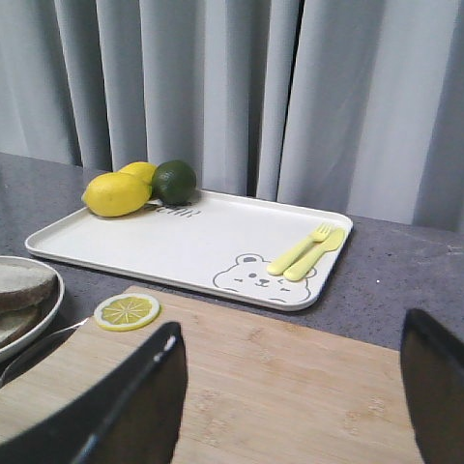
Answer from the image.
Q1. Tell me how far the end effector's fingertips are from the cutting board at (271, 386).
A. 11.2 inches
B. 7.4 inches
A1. A

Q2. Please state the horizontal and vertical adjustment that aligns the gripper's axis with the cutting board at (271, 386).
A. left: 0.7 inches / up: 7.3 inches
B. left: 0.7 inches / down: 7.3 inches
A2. B

